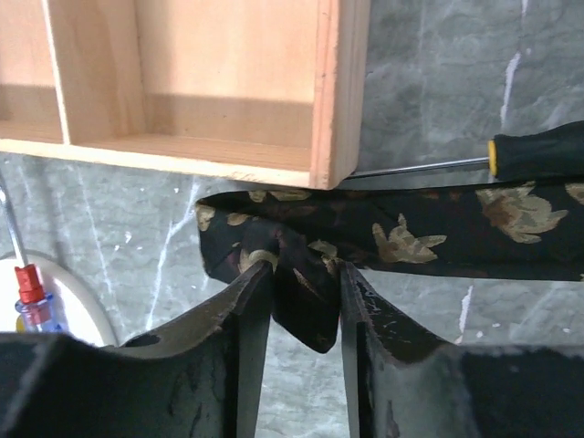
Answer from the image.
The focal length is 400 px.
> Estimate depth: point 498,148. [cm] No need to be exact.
~14 centimeters.
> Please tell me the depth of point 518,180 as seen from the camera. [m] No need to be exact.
~0.15 meters.
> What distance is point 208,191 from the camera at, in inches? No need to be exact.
~8 inches.
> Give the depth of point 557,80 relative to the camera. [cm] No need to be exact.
~14 centimeters.
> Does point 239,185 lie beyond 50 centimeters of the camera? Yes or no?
No.
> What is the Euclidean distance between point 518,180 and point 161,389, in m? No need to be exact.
~0.15 meters.
